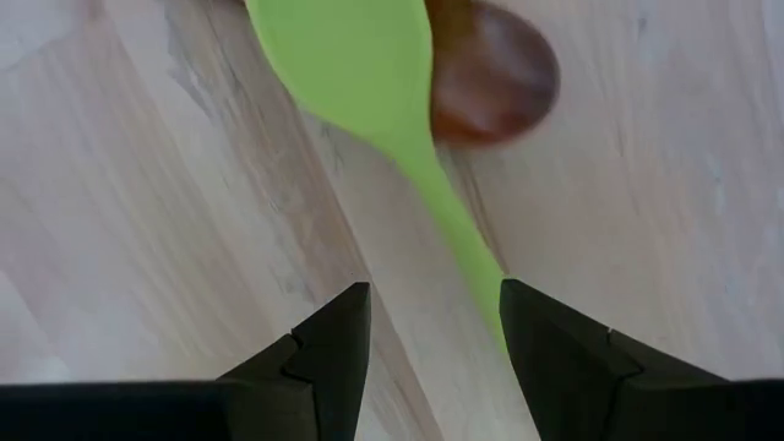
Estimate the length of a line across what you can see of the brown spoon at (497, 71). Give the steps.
Actual size ≈ 3.7 cm
Opposite edges: (434, 74), (558, 69)
Size in the image = sqrt((558 - 434)^2 + (74 - 69)^2) = 124 px
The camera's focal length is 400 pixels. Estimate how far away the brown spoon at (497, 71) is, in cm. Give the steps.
Distance = focal length * actual size / size in the image = 400 * 3.7 / 124 = 11.9 cm
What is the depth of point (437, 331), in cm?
15.2
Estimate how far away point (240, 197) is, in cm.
14.8
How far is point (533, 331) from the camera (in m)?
0.08
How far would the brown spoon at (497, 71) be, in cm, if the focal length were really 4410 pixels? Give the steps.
Distance = focal length * actual size / size in the image = 4410 * 3.7 / 124 = 131.6 cm
